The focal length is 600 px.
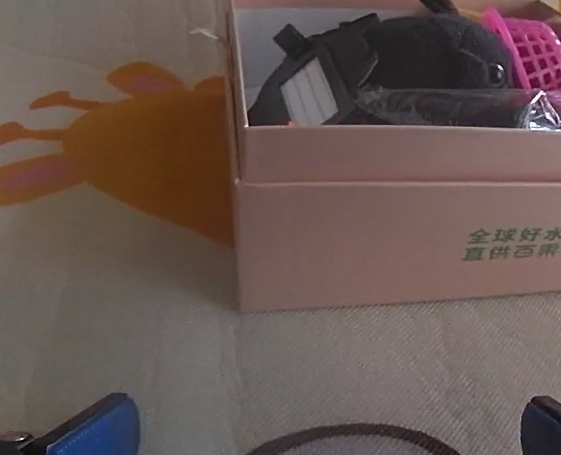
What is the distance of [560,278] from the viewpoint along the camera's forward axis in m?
0.209

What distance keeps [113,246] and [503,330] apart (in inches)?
5.95

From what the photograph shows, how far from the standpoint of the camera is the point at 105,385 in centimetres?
17.3

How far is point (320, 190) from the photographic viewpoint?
17.5cm

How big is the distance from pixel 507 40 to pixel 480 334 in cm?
15.1

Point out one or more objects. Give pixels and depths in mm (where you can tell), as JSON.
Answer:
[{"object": "mat", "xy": [5, 127], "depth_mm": 319}, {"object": "white panel", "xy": [313, 92]}, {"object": "box", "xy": [479, 231], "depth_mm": 190}]

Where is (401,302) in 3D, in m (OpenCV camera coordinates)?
(0.043, 0.026, 0.207)

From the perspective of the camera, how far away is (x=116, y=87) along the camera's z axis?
36.7cm

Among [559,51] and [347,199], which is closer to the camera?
[347,199]

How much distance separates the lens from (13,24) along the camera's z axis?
1.371 ft

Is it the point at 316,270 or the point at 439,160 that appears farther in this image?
the point at 316,270

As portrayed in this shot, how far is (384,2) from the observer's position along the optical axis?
0.302 metres

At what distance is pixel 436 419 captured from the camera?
0.548 feet

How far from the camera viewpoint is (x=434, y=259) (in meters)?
0.196

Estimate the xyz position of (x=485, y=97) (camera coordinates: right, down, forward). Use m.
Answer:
(0.079, -0.051, 0.220)

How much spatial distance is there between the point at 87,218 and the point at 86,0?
0.244m

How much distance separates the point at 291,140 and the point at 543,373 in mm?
113
